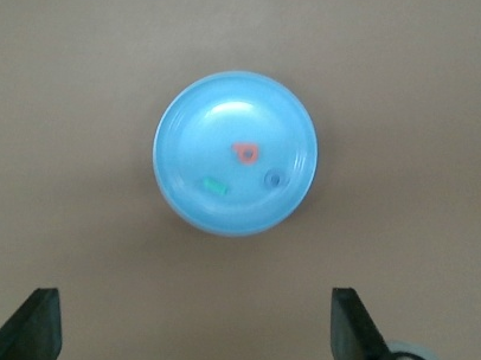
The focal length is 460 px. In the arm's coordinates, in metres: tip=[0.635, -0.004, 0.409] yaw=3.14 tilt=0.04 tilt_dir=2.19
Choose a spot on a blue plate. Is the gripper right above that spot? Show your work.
Blue plate: pixel (199, 133)
Going straight down, the gripper lands at: (210, 136)
Error right in the image: about -0.014 m
Error up in the image: about 0.004 m
Image right, in the arm's axes = (cos(yaw), sin(yaw)) = (cos(3.14), sin(3.14)) = (-1.000, 0.002)
Image up, in the arm's axes = (-sin(yaw), cos(yaw)) = (-0.002, -1.000)
Move = error right * image right + error up * image up = -0.014 * (-1.000, 0.002) + 0.004 * (-0.002, -1.000) = (0.014, -0.004) m
Goal = tip + move = (0.635, -0.004) + (0.014, -0.004) = (0.649, -0.008) m
Length of the move = sqrt(0.014^2 + (-0.004)^2) = 0.015 m
Lined up (within 0.02 m)? 0.015 < 0.02, so yes
